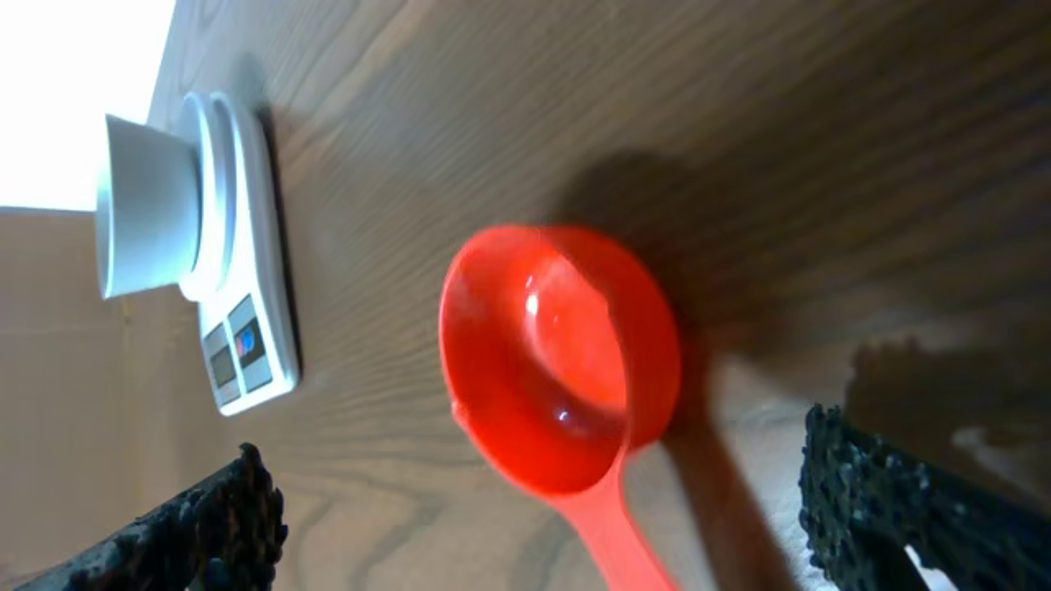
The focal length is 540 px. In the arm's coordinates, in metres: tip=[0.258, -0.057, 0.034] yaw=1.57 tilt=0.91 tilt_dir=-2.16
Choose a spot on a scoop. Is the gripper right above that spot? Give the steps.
Scoop: pixel (555, 322)
Going straight down, the gripper lands at: (656, 446)
Gap right in the image ≈ -0.033 m
Gap up in the image ≈ 0.028 m
Image right, in the arm's axes = (cos(yaw), sin(yaw)) = (cos(1.57), sin(1.57)) = (0.001, 1.000)
Image up, in the arm's axes = (-sin(yaw), cos(yaw)) = (-1.000, 0.001)
Move = gap right · image right + gap up · image up = -0.033 · (0.001, 1.000) + 0.028 · (-1.000, 0.001) = (-0.028, -0.033) m
Goal = tip + move = (0.258, -0.057) + (-0.028, -0.033) = (0.230, -0.090) m
Distance to move = √((-0.028)² + (-0.033)²) = 0.043 m
Lined up (within 0.02 m)? 0.043 ≥ 0.02, so no
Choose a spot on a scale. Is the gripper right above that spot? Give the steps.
Scale: pixel (188, 232)
Going straight down, the gripper lands at: (656, 446)
Gap right in the image ≈ -0.311 m
Gap up in the image ≈ 0.077 m
Image right, in the arm's axes = (cos(yaw), sin(yaw)) = (cos(1.57), sin(1.57)) = (0.001, 1.000)
Image up, in the arm's axes = (-sin(yaw), cos(yaw)) = (-1.000, 0.001)
Move = gap right · image right + gap up · image up = -0.311 · (0.001, 1.000) + 0.077 · (-1.000, 0.001) = (-0.077, -0.311) m
Goal = tip + move = (0.258, -0.057) + (-0.077, -0.311) = (0.181, -0.368) m
Distance to move = √((-0.077)² + (-0.311)²) = 0.320 m
Lined up (within 0.02 m)? 0.320 ≥ 0.02, so no
